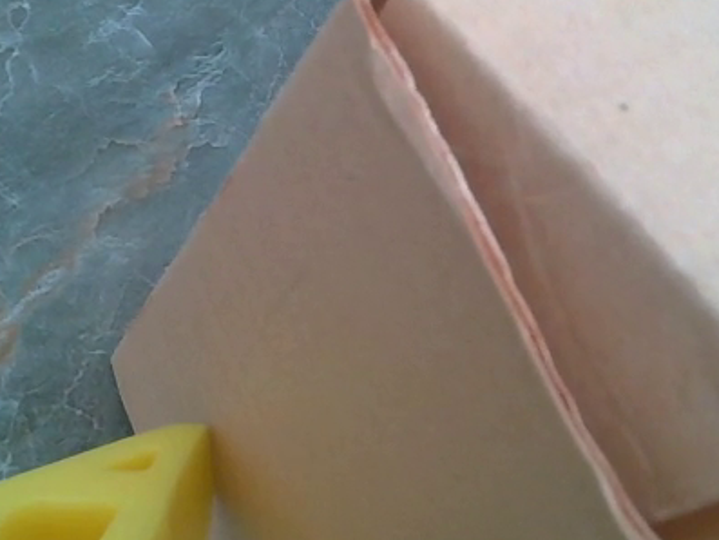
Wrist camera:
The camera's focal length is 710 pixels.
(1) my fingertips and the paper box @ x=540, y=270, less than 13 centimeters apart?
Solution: yes
